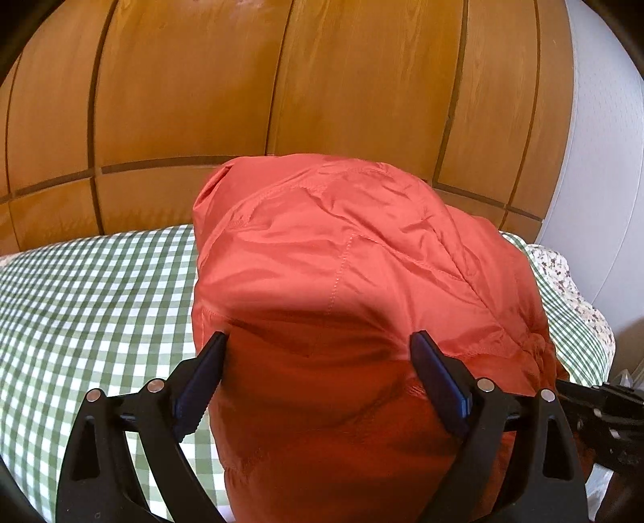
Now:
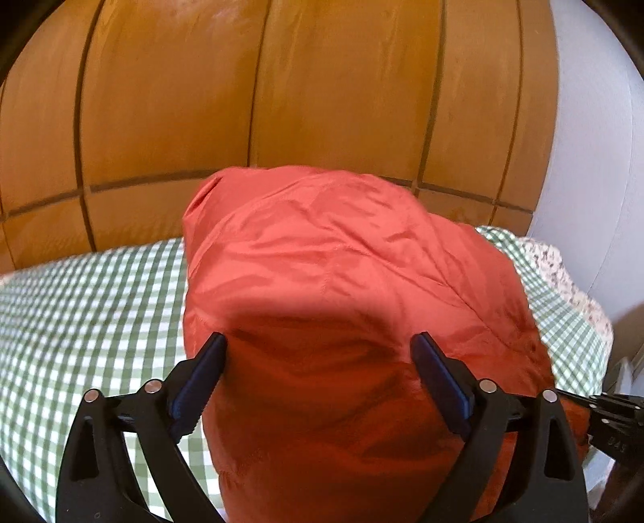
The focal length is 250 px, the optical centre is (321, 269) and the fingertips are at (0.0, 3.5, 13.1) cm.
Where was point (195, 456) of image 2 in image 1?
[201, 448]
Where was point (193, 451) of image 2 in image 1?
[200, 443]
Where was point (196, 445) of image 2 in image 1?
[203, 437]
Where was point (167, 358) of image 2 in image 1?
[175, 344]
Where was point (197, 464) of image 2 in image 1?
[203, 457]
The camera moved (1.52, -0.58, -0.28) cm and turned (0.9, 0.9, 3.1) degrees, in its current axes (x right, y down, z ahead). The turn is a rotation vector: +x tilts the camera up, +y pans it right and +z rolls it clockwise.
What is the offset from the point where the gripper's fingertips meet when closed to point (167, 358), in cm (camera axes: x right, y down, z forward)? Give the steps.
Match in image 1: (175, 344)
Lens distortion: too large to triangulate
Depth by eye ≈ 27.6 cm
Right of the camera ≈ -20.9 cm
Down from the camera ≈ 12.2 cm
Offset = (right, down, depth) - fingertips = (-20.9, 12.2, 27.6) - (0.0, 3.5, 13.1) = (-20.9, 8.7, 14.5) cm
Would the fingertips close on that exact spot? no
